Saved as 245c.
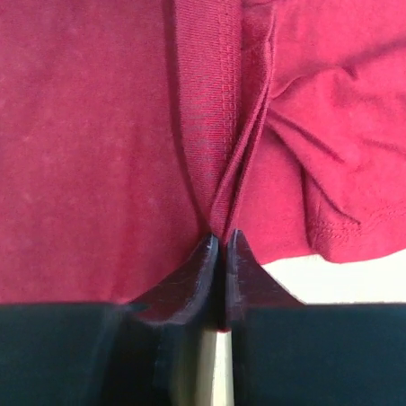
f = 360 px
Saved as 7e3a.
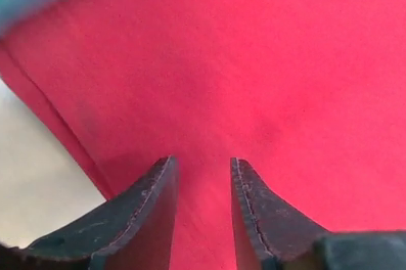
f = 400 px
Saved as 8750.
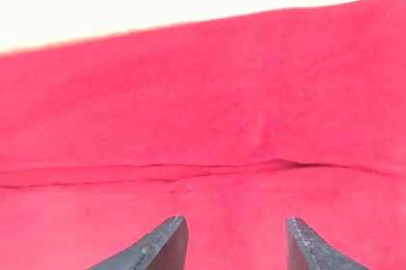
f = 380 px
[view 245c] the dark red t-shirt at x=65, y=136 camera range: 146 millimeters
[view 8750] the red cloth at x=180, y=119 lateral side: Left
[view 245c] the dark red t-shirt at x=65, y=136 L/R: Left
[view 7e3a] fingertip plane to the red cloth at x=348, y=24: 70 millimeters
